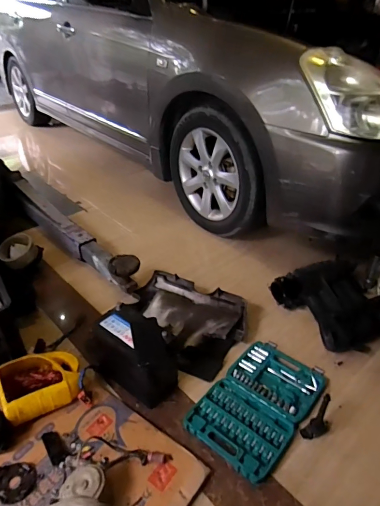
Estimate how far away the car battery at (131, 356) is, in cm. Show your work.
Edges: (99, 318), (172, 391)
Physical size ~ 30.6 cm
Size in pixels = sqrt((172 - 99)**2 + (391 - 318)**2) = 103 px
Focal length ~ 370 px
Distance = focal length * physical size / size in pixels = 370 * 30.6 / 103 = 109.9 cm
